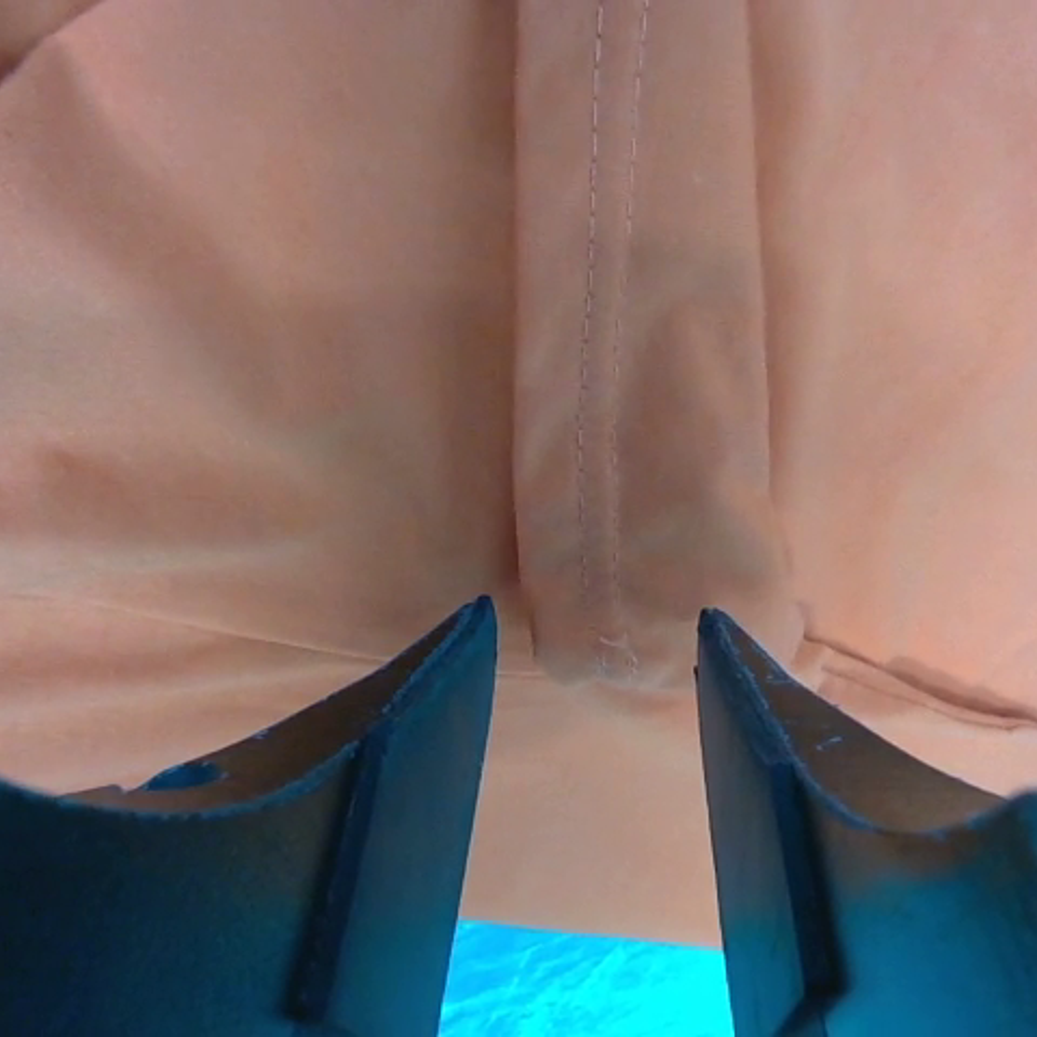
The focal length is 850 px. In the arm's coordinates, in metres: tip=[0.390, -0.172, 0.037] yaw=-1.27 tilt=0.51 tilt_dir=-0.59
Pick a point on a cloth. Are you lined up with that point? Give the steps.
Cloth: pixel (878, 329)
Spot straight below the gripper: (563, 573)
Offset right in the picture ≈ 0.068 m
Offset up in the picture ≈ 0.038 m
Picture right, in the arm's axes = (cos(yaw), sin(yaw)) = (cos(-1.27), sin(-1.27)) = (0.296, -0.955)
Picture up, in the arm's axes = (-sin(yaw), cos(yaw)) = (0.955, 0.296)
Move = offset right × picture right + offset up × picture up = 0.068 × (0.296, -0.955) + 0.038 × (0.955, 0.296) = (0.056, -0.054) m
Target = tip + move = (0.390, -0.172) + (0.056, -0.054) = (0.446, -0.226) m
Distance to move = √(0.056² + (-0.054)²) = 0.078 m
Lined up (within 0.02 m)? 0.078 ≥ 0.02, so no
